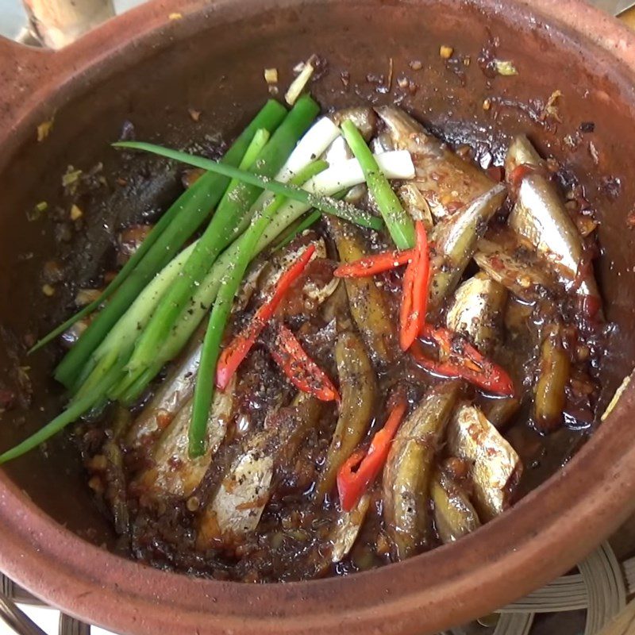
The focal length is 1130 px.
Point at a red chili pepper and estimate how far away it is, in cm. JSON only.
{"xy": [257, 322], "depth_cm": 34.1}
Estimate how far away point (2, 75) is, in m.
0.325
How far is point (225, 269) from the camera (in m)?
0.350
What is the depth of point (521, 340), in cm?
33.6
